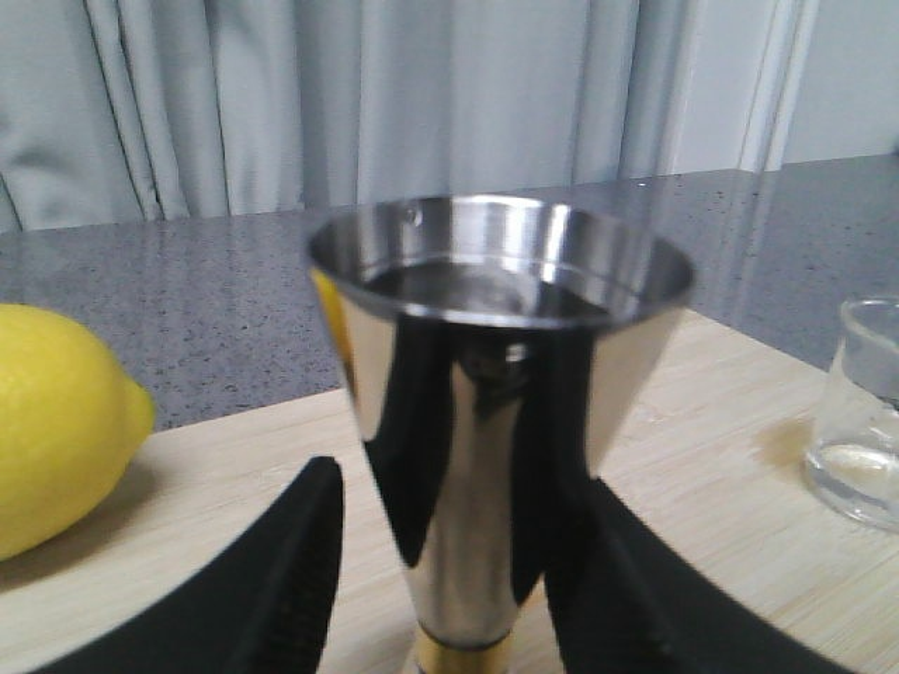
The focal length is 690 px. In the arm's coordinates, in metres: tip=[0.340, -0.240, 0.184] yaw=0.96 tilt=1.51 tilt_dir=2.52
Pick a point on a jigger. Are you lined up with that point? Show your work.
Jigger: at (500, 326)
Spot straight below the gripper: (447, 505)
Error right in the picture ≈ 0.000 m
Error up in the picture ≈ -0.034 m, ignoring height (the point only appears above the landing spot because of the viewpoint)
Picture right, in the arm's axes = (cos(yaw), sin(yaw)) = (cos(0.96), sin(0.96)) = (0.574, 0.819)
Picture up, in the arm's axes = (-sin(yaw), cos(yaw)) = (-0.819, 0.574)
Move = error right × picture right + error up × picture up = 0.000 × (0.574, 0.819) + (-0.034) × (-0.819, 0.574) = (0.028, -0.020) m
Goal = tip + move = (0.340, -0.240) + (0.028, -0.020) = (0.368, -0.260) m
Distance to move = √(0.028² + (-0.020)²) = 0.034 m
Lined up (within 0.02 m)? 0.034 ≥ 0.02, so no
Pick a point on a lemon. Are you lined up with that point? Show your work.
Lemon: at (76, 417)
Spot straight below the gripper: (447, 505)
Error right in the picture ≈ -0.089 m
Error up in the picture ≈ 0.055 m
Picture right, in the arm's axes = (cos(yaw), sin(yaw)) = (cos(0.96), sin(0.96)) = (0.574, 0.819)
Picture up, in the arm's axes = (-sin(yaw), cos(yaw)) = (-0.819, 0.574)
Move = error right × picture right + error up × picture up = -0.089 × (0.574, 0.819) + 0.055 × (-0.819, 0.574) = (-0.096, -0.041) m
Goal = tip + move = (0.340, -0.240) + (-0.096, -0.041) = (0.244, -0.281) m
Distance to move = √((-0.096)² + (-0.041)²) = 0.104 m
Lined up (within 0.02 m)? 0.104 ≥ 0.02, so no
